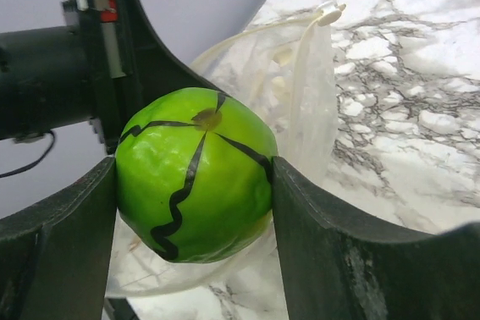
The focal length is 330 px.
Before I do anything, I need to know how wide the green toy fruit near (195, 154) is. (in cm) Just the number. 6.0
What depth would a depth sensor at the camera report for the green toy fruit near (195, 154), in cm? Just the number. 12.3
